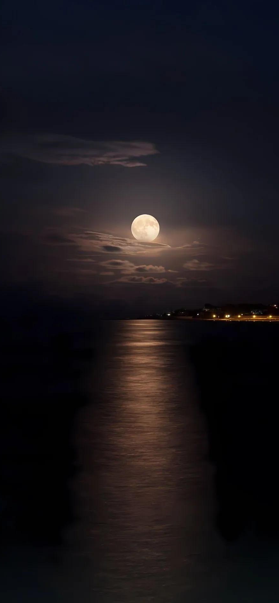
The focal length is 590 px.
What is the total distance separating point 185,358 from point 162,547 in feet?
176

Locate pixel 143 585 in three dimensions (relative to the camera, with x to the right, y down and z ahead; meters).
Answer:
(0.06, 4.32, 8.93)

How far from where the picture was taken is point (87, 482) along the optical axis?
49.1ft

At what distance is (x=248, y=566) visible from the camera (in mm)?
9817

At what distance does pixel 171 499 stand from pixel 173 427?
9222 millimetres

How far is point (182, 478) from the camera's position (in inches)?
596

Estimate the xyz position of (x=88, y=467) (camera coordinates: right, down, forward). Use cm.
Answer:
(-142, 464, 1645)

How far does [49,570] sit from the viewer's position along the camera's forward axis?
969 cm

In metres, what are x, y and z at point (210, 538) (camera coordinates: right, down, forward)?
(1.31, 4.41, 10.97)

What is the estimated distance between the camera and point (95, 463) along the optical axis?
17.0 m

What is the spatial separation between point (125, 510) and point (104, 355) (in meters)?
60.4

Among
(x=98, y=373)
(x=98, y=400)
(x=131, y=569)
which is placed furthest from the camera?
(x=98, y=373)

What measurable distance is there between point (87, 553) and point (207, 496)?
4.35m

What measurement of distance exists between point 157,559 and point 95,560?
104cm

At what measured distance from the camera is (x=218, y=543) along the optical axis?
10.7 m

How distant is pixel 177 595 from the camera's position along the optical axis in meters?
8.67

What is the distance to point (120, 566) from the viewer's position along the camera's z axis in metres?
9.63

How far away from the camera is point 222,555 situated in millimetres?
10163

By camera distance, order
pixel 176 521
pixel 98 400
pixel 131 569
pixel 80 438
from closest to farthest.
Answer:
pixel 131 569
pixel 176 521
pixel 80 438
pixel 98 400

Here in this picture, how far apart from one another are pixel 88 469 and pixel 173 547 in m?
6.17

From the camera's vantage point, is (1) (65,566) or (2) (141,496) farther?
(2) (141,496)

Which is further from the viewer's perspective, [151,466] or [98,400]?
[98,400]

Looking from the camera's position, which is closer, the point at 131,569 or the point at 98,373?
the point at 131,569
